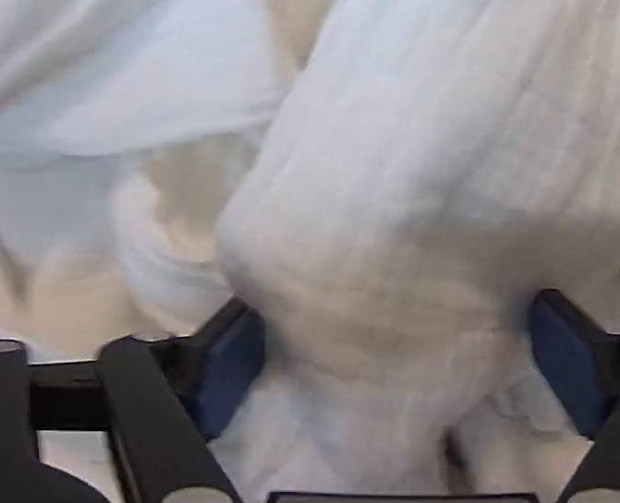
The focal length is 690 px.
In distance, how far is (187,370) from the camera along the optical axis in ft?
0.34

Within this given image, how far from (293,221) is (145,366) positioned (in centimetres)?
4.7

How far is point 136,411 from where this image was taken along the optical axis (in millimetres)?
84

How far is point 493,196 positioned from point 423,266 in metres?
0.02

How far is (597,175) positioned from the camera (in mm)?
128

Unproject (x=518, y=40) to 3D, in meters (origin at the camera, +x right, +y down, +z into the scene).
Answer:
(0.041, -0.041, 0.126)

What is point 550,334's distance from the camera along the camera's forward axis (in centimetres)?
12.1

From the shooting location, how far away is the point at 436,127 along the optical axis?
0.13m

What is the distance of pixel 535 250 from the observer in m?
0.13

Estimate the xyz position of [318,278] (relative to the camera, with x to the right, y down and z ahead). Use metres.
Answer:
(0.002, 0.005, 0.130)

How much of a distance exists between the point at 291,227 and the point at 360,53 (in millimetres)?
38

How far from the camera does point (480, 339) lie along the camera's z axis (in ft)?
0.46

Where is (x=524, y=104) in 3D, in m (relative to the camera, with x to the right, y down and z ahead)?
(0.041, -0.028, 0.126)

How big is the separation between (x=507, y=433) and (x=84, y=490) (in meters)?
0.14

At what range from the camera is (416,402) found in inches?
5.61

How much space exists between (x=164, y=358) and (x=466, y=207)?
6.3cm

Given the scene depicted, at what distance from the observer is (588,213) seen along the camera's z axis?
0.13m
